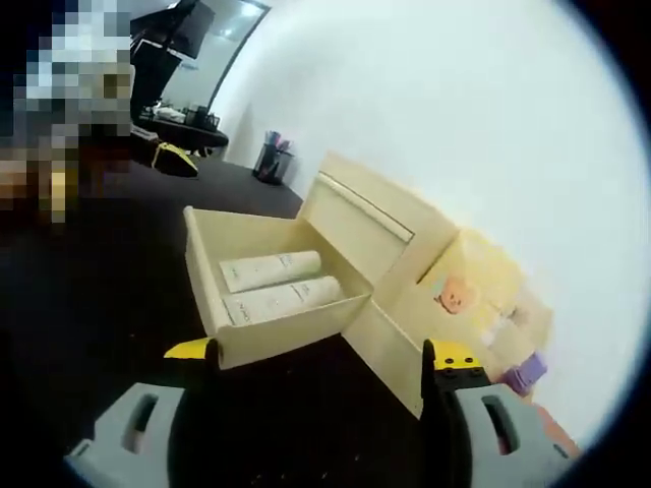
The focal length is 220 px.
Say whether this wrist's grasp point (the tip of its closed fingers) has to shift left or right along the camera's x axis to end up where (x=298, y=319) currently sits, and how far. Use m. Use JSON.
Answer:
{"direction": "left", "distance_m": 0.027}

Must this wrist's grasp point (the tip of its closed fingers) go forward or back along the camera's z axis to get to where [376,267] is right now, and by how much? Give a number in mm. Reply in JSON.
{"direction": "forward", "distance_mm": 53}

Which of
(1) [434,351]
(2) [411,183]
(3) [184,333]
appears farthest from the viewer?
(2) [411,183]

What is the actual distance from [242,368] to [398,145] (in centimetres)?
43.2

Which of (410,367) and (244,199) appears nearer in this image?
(410,367)

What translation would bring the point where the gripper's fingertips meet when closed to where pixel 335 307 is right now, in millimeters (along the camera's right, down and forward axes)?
(-3, -6, 30)

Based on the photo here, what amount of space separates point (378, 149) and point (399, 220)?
30.8 cm

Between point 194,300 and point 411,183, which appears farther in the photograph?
point 411,183

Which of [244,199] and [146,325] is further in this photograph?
[244,199]

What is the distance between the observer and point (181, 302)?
142 millimetres

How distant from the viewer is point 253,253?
0.225m

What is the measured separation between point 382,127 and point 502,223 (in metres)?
0.307

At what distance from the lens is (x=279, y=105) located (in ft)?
2.315

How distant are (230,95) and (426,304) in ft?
5.862

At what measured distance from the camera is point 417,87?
33.7 cm

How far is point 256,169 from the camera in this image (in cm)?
56.6

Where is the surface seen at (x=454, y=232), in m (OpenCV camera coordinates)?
(0.170, -0.014, 0.243)

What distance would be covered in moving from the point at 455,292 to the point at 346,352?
149 mm

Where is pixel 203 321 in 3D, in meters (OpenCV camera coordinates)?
(-0.088, 0.058, 0.134)

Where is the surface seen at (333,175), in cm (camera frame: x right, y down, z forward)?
(1.0, -7.0, 21.7)

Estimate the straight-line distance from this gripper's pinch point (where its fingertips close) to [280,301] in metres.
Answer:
0.066

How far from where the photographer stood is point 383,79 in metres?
0.393

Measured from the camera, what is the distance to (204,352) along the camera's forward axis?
80 millimetres

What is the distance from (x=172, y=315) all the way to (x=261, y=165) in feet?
1.682

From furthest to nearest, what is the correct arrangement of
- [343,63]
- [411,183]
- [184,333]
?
[343,63] → [411,183] → [184,333]

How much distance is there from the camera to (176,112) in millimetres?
870

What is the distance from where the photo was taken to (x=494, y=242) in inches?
10.05
